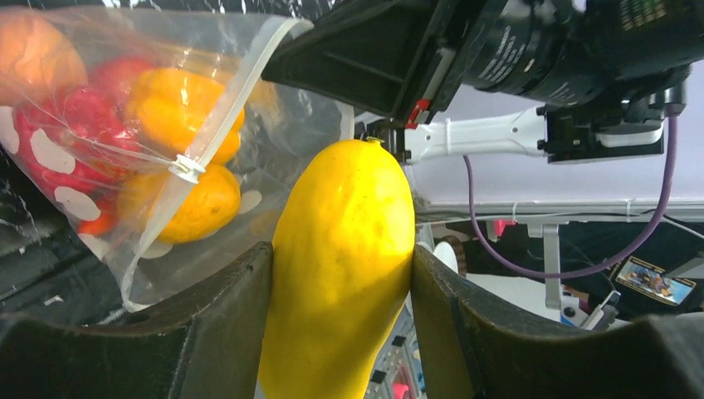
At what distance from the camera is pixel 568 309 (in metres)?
0.82

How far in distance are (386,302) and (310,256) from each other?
0.106 feet

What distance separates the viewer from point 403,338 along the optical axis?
85.5cm

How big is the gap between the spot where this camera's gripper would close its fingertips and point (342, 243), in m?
0.02

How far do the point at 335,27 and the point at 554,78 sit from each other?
13.2 cm

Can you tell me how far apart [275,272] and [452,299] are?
0.08 meters

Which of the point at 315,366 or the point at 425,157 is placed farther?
the point at 425,157

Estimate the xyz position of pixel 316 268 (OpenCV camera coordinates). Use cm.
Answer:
(-1.0, 2.3, 12.7)

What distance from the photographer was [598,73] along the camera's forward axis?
0.21m

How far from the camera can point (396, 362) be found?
83.8cm

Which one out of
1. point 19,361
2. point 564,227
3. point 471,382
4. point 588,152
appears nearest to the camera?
point 19,361

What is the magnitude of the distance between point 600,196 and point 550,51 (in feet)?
2.23

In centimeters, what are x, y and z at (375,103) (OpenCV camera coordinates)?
(1.8, -5.9, 21.3)

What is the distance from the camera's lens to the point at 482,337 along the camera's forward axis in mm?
65

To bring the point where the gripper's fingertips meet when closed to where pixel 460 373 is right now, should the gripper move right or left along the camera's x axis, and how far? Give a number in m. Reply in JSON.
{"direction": "right", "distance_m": 0.027}

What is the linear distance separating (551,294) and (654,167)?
33.0cm

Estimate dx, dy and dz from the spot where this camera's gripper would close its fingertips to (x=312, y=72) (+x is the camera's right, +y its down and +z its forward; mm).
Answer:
(-16, -91, 53)

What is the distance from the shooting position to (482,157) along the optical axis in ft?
2.71

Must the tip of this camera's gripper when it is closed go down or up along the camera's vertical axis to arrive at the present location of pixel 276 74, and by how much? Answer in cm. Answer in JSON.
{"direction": "up", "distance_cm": 9.0}

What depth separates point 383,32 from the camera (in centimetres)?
18.8

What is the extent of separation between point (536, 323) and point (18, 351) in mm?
74

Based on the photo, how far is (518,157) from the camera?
2.579ft

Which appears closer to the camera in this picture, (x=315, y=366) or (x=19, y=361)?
(x=19, y=361)

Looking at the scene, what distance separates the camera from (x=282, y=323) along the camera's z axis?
0.435 feet

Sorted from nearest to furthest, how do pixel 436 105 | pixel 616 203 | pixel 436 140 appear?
1. pixel 436 105
2. pixel 436 140
3. pixel 616 203

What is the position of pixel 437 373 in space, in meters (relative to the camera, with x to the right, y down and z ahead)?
(0.025, 0.046, 0.097)
